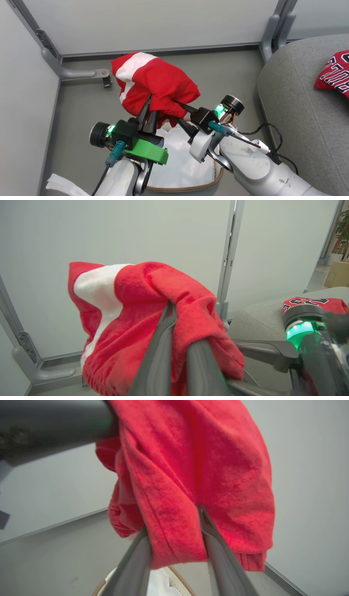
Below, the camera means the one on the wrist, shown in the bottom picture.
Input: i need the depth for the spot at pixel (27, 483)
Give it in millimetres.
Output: 387
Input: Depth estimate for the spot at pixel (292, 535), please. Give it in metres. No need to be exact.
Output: 0.49
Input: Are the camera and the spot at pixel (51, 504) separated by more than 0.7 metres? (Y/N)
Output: N
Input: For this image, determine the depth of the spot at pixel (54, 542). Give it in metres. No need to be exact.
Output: 0.53
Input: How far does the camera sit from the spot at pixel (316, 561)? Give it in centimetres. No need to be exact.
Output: 46
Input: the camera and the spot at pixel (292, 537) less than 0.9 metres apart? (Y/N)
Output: Y
